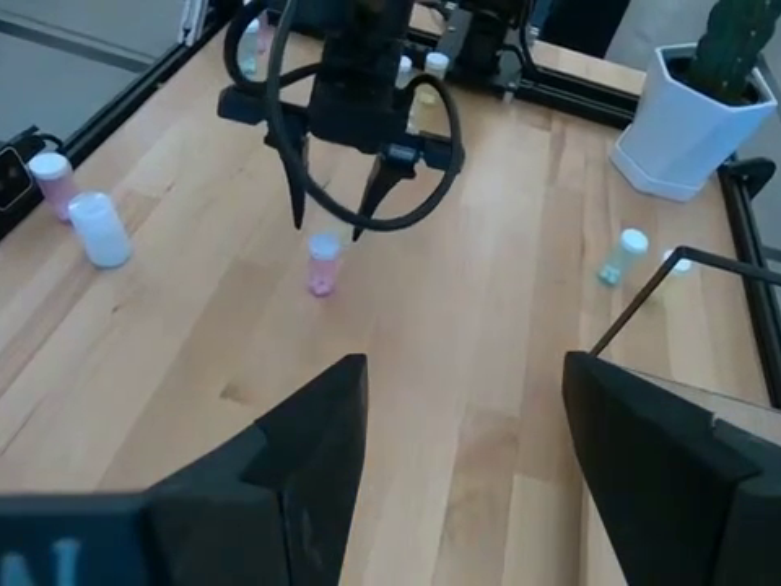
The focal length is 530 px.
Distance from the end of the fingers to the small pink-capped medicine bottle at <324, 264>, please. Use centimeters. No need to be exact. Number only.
35
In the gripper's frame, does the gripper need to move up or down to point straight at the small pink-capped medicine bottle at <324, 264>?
down
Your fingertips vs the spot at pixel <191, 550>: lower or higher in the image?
higher
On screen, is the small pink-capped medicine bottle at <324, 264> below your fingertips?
no
